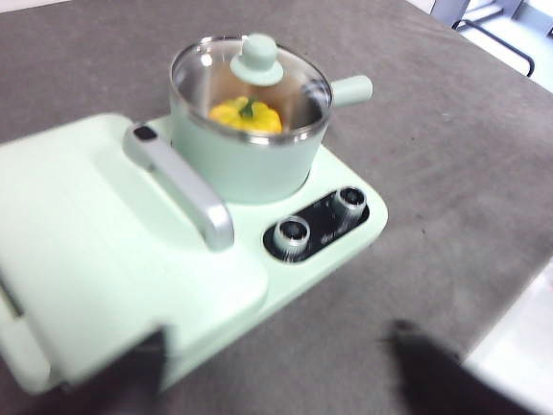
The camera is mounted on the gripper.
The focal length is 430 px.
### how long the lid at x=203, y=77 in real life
I make the lid at x=203, y=77 about 15.5 cm.

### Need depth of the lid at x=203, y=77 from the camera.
The lid at x=203, y=77 sits about 42.6 cm away.

